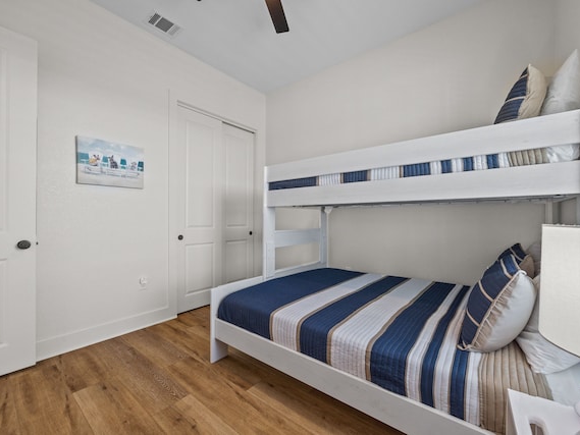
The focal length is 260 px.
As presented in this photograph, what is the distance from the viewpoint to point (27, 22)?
72.5 inches

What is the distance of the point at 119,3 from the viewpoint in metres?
2.09

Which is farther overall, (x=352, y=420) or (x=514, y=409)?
(x=352, y=420)

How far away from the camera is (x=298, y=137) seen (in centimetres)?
318

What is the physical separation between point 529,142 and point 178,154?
267 centimetres

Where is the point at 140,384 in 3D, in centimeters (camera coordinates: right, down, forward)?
(-86, 96, 156)

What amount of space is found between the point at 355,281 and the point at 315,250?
1074mm

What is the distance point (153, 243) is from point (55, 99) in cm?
128

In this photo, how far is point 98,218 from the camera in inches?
84.8

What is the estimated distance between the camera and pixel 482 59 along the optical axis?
201 cm

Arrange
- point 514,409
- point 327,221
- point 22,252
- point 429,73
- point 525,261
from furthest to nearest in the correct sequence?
point 327,221 → point 429,73 → point 22,252 → point 525,261 → point 514,409

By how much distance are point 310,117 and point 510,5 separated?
6.16ft

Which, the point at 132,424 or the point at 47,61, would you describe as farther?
the point at 47,61

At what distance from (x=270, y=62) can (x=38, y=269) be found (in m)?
2.69

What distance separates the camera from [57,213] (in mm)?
1964

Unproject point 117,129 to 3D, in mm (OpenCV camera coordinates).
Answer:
(-1429, -731, 2258)

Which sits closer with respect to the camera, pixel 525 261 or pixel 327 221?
pixel 525 261

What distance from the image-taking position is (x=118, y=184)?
2.24 meters

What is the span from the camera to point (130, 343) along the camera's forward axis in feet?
6.83

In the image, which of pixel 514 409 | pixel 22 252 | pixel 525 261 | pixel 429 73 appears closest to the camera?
pixel 514 409

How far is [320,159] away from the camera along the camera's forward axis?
72.2 inches

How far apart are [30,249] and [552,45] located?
3757mm

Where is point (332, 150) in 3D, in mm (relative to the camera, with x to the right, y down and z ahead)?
(478, -739, 2870)
